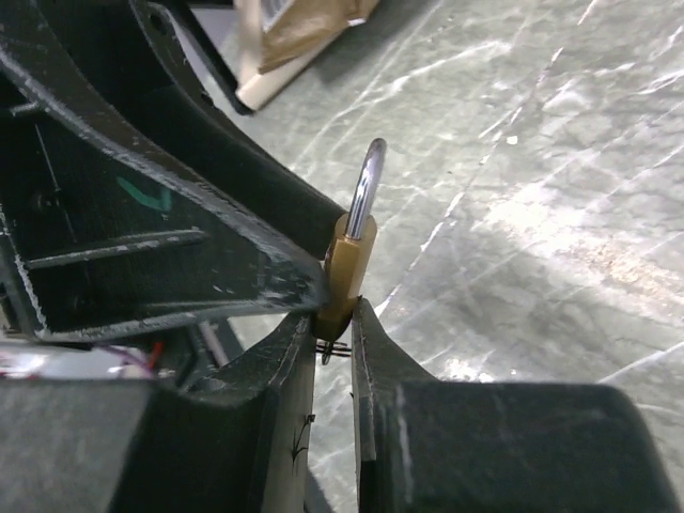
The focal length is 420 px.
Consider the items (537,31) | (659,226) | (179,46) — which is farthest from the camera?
(537,31)

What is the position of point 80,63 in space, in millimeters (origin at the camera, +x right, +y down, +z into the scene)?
(-89, -63, 137)

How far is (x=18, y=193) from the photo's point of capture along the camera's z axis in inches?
4.41

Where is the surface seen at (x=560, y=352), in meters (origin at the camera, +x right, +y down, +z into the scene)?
(0.104, 0.048, 0.206)

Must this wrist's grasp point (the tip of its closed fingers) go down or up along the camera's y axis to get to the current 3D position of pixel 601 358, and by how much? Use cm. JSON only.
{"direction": "down", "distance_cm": 3.0}

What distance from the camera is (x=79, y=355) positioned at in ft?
2.130

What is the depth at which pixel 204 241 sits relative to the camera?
0.115 m

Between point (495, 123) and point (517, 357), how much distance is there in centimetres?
14.5

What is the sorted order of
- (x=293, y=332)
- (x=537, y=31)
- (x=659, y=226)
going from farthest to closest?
1. (x=537, y=31)
2. (x=659, y=226)
3. (x=293, y=332)

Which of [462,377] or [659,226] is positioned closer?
[659,226]

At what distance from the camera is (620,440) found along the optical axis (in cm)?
3.1

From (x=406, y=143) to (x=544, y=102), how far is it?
0.324ft

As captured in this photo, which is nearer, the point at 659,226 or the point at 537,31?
the point at 659,226

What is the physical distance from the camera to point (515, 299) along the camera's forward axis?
22.7 cm

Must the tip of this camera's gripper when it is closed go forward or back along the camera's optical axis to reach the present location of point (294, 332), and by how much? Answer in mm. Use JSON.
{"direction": "back", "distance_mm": 42}

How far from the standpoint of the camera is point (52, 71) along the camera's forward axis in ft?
0.350

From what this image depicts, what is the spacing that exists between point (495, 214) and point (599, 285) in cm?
7.0

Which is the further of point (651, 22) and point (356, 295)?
point (651, 22)

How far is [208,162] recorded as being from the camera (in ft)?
0.492

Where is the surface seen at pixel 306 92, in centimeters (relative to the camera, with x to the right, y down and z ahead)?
(-4.4, -16.4, 42.5)

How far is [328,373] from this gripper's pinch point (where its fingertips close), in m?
0.168

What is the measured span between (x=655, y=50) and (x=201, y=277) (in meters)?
0.247

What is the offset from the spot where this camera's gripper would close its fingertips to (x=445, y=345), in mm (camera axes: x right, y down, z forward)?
(62, 36, 99)

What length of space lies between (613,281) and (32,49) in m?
0.235

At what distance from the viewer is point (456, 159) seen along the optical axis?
0.279 meters

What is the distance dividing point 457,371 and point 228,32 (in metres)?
0.596

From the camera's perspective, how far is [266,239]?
11.2cm
